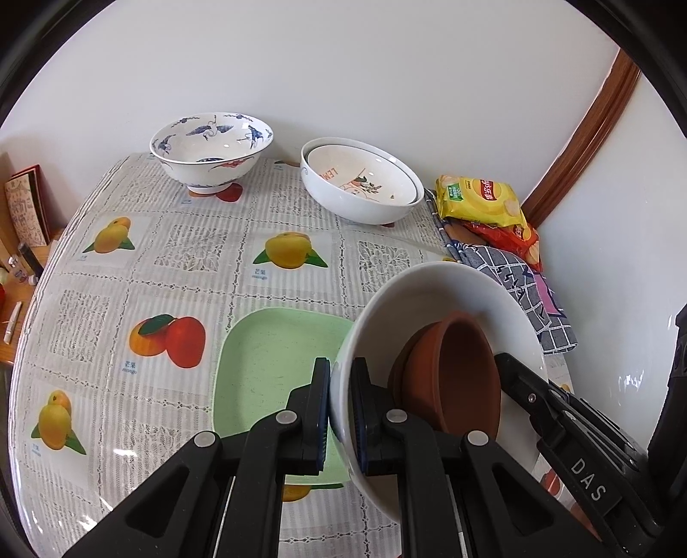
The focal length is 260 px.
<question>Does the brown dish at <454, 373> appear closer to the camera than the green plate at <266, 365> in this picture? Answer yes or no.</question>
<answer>yes</answer>
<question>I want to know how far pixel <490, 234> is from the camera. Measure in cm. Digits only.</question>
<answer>45.2</answer>
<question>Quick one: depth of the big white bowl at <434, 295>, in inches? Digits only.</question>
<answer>4.9</answer>
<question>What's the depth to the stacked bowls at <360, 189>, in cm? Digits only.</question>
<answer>41.6</answer>
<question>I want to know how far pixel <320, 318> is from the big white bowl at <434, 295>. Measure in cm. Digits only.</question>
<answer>13.3</answer>
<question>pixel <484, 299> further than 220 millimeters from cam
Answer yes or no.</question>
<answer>no</answer>
